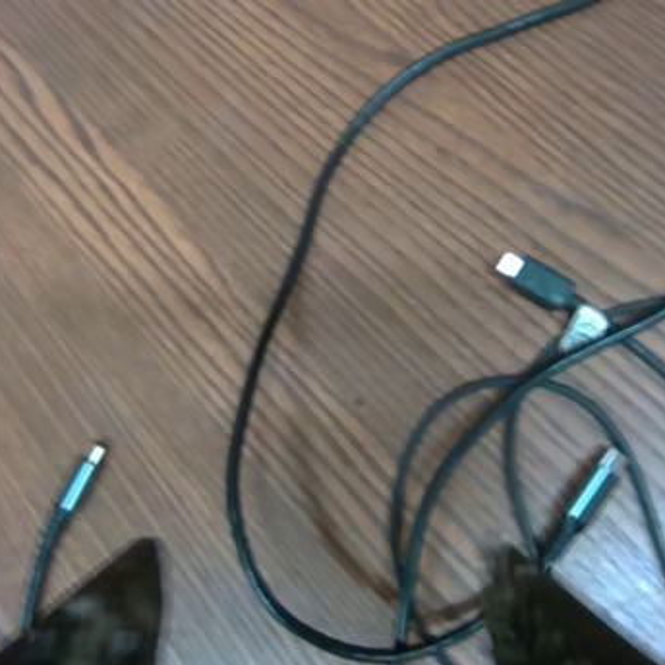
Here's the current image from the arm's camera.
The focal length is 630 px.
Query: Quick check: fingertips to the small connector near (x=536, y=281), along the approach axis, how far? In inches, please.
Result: About 5.9 in.
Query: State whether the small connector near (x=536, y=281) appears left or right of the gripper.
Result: Right.
